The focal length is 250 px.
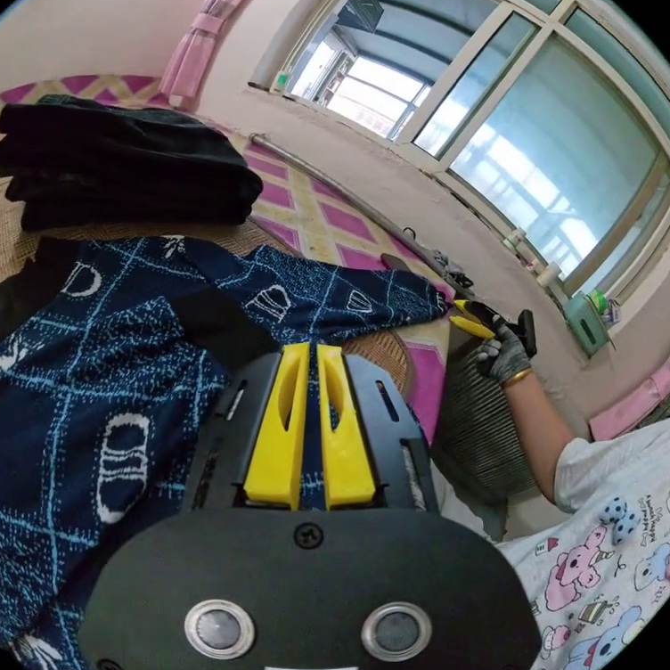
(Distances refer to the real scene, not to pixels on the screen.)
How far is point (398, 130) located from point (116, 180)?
122.3cm

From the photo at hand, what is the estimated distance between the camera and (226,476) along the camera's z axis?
0.06 metres

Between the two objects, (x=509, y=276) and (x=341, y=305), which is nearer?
(x=341, y=305)

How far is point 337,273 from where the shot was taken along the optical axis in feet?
1.58

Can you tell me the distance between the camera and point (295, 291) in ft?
1.26

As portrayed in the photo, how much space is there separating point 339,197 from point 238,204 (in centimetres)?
67.5

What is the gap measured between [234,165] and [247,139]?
1062 mm

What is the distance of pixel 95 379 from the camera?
0.504 feet

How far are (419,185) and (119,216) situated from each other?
3.331ft

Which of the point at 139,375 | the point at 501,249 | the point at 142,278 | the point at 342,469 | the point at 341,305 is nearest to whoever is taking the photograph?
the point at 342,469

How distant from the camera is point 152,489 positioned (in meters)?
0.13

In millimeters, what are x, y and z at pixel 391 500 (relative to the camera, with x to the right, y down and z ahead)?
(16, 44, 58)

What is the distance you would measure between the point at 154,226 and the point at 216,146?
0.562ft

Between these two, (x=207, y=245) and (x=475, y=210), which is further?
(x=475, y=210)

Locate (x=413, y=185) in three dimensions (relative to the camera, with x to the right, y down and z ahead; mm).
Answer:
(329, -610, 907)

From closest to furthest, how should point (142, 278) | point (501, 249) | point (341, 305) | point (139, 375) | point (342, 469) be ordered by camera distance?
point (342, 469) < point (139, 375) < point (142, 278) < point (341, 305) < point (501, 249)

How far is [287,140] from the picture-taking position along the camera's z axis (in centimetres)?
99.2

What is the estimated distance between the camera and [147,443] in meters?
0.15

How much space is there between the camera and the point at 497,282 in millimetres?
932

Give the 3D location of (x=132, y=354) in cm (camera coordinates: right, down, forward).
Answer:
(-18.4, 1.6, 18.3)

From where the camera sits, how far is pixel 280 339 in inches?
11.40

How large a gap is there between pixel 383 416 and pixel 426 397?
34.0 cm

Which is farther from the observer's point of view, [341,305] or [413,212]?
[413,212]
